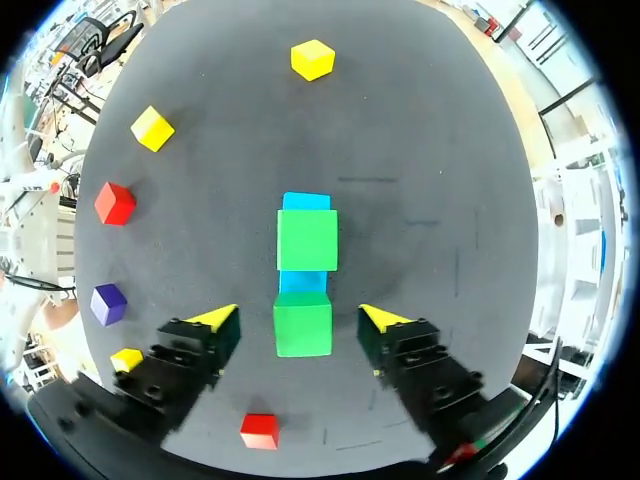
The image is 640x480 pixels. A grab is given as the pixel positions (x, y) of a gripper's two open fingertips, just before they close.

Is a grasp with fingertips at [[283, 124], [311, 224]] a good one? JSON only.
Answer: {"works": false, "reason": "finger_hits_object"}

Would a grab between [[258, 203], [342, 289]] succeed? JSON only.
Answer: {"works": true}

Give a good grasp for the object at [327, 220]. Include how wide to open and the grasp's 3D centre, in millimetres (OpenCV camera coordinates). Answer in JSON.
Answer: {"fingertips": [[266, 241], [345, 241]], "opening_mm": 51, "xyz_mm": [0, 5, 133]}

